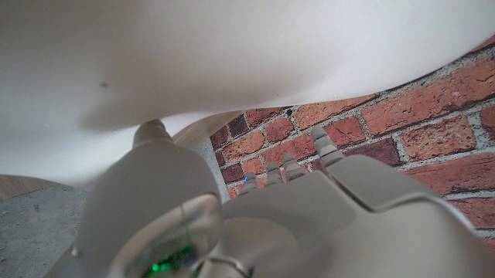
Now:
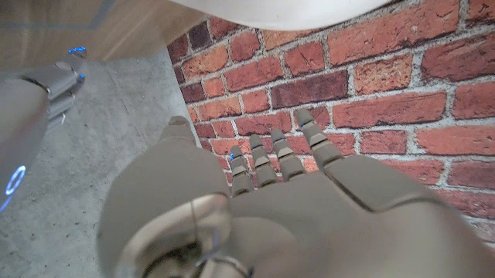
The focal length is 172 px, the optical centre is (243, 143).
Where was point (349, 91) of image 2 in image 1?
[401, 158]
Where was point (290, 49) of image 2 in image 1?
[324, 126]
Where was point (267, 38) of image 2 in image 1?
[300, 120]
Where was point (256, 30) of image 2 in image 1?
[288, 115]
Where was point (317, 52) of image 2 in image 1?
[353, 125]
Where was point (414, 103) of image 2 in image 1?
[494, 164]
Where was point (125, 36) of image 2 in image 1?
[181, 136]
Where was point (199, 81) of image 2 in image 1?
[238, 162]
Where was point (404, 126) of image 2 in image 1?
[494, 192]
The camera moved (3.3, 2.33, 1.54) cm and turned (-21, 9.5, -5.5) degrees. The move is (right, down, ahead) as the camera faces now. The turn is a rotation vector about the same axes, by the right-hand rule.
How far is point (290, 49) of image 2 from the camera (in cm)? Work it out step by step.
In image 1: (324, 126)
Lens distortion: small, but non-square pixels can throw off triangulation
Estimated depth ~ 40.6 cm
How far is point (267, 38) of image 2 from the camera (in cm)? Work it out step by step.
In image 1: (300, 120)
Lens distortion: small, but non-square pixels can throw off triangulation
Estimated depth ~ 42.2 cm
